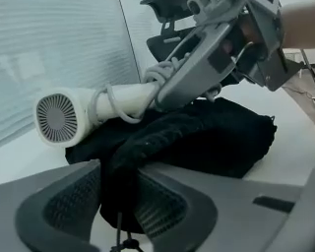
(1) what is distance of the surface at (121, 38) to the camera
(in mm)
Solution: 700 mm.
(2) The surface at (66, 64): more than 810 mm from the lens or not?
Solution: No.
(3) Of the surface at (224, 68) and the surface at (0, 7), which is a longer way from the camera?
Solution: The surface at (0, 7).
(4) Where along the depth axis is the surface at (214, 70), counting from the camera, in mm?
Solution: 127 mm.
